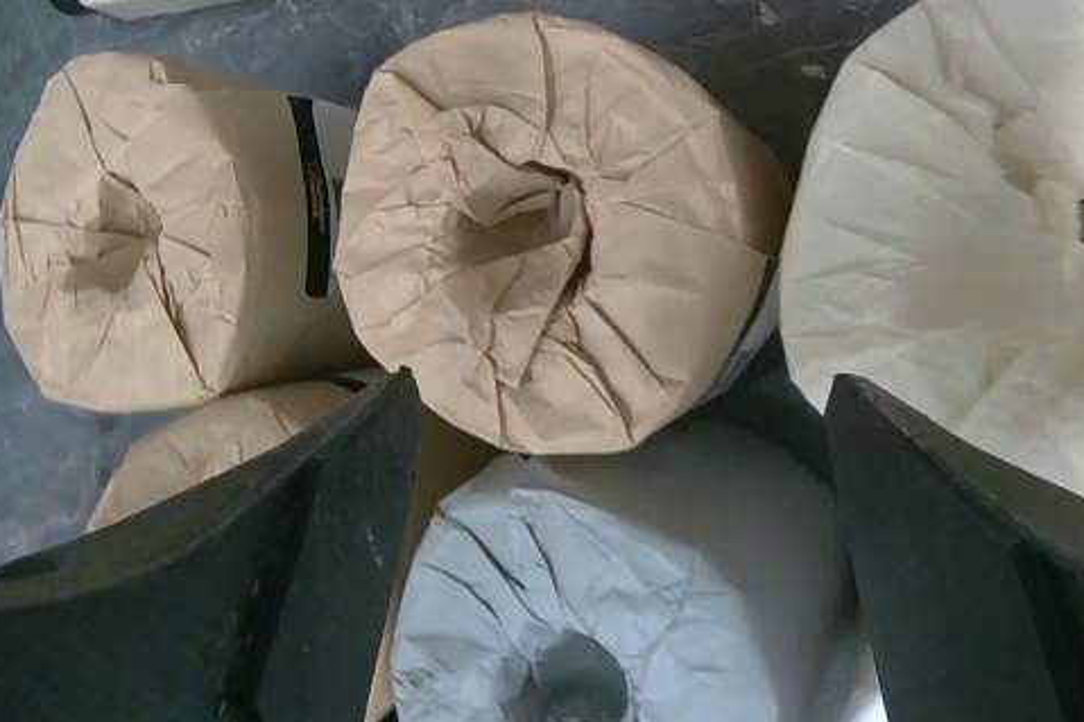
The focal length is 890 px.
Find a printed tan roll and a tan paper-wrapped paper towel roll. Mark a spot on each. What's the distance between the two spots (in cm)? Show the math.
Printed tan roll: at (564, 220), depth ≈ 22.5 cm
Tan paper-wrapped paper towel roll: at (168, 216), depth ≈ 25.2 cm
Gap across the image ≈ 11.6 cm
Depth gap = 25.2 - 22.5 = 2.7 cm
Total distance = √(gap across the image² + depth gap²) = √(11.6² + 2.7²) = 11.9 cm
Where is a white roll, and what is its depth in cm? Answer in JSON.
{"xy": [621, 623], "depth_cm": 20.9}
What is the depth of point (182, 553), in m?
0.077
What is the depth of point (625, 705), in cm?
22.5
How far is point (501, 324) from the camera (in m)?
0.211
